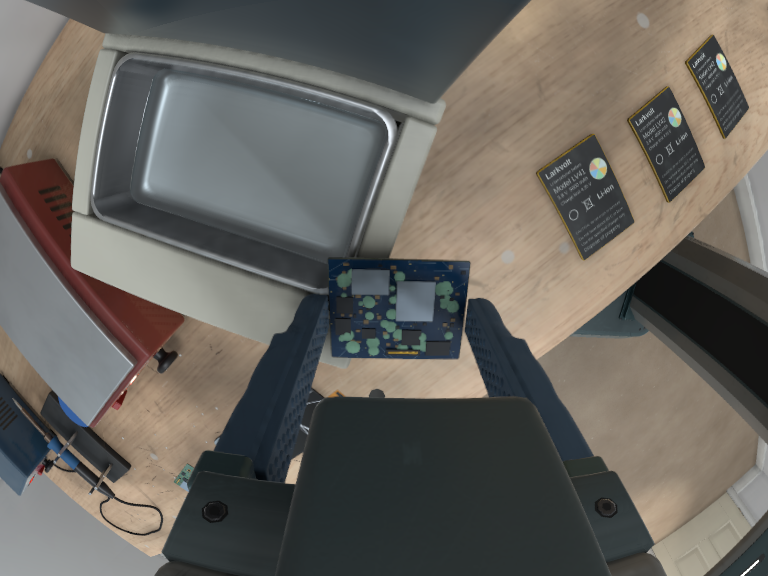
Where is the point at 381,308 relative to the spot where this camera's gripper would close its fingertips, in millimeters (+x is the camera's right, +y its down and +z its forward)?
(-7, -2, -1)

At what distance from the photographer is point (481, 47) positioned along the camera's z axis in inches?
2.76

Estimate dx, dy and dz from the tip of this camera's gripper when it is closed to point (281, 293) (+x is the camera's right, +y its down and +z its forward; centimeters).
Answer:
(-5.5, -0.9, 0.6)

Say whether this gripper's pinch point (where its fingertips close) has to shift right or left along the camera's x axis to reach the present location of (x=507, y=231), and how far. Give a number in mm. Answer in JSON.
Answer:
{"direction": "right", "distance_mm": 89}

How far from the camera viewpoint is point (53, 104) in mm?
223

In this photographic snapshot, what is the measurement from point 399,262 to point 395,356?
47 mm

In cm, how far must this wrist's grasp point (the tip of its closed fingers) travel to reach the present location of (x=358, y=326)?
1.9

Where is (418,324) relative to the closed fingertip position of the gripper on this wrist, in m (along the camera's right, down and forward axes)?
(0.010, 0.005, 0.002)

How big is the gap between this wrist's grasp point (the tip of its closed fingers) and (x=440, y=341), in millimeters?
25

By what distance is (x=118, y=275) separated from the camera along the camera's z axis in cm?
17.1

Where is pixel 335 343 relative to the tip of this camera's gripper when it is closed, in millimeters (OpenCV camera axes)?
(-29, 15, 6)

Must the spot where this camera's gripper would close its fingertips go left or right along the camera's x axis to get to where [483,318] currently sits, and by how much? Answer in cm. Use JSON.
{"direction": "right", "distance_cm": 3.3}

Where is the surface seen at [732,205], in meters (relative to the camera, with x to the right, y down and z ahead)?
(1.405, -0.333, 1.021)

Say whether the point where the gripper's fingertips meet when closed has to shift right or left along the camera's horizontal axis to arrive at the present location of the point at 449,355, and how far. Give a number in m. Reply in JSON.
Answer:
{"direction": "right", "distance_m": 0.025}

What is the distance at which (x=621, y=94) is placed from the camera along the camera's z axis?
0.755ft

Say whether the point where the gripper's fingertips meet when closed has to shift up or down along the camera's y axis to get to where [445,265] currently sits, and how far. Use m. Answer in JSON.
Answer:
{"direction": "up", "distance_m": 0.021}

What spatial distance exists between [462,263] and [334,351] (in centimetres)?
7.2

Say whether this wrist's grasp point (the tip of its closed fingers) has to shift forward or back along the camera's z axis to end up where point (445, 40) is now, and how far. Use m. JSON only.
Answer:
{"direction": "back", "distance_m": 0.095}

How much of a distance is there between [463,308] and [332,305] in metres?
0.059

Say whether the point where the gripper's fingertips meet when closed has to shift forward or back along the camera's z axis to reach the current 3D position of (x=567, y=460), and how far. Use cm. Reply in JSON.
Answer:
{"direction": "back", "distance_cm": 9.6}
